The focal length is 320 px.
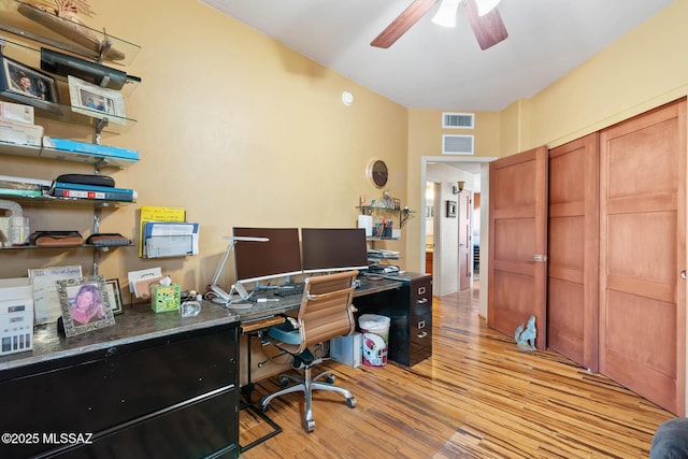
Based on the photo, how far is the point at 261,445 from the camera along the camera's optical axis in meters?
1.82

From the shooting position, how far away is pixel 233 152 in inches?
92.7

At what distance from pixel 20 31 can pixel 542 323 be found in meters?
4.35

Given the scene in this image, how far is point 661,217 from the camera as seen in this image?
7.30 feet

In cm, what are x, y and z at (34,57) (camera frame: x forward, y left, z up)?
(157, 151, 84)

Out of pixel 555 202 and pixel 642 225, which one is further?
pixel 555 202

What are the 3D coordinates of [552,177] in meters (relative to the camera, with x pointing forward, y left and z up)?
(3.30, -2.14, 0.53)

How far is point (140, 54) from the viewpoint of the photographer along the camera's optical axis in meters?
1.91

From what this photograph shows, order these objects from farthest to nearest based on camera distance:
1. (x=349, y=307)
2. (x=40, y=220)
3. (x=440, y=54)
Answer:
(x=440, y=54), (x=349, y=307), (x=40, y=220)

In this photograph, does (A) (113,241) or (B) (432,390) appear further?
(B) (432,390)

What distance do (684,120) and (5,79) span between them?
3.69 meters

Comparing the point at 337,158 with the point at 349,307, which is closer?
the point at 349,307

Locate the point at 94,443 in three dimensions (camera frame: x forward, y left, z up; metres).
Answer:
(1.23, 0.96, -0.82)

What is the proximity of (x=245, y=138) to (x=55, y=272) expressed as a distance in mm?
1408

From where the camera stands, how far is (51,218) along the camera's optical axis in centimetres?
161

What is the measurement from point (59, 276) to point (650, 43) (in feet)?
13.0

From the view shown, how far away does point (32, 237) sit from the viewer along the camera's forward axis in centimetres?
148

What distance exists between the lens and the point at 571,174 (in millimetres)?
3041

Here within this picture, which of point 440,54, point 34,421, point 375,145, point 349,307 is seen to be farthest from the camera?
point 375,145

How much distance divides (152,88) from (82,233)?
941mm

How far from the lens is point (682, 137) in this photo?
2.07 m

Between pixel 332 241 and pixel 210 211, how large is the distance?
3.30 ft

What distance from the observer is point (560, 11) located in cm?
221
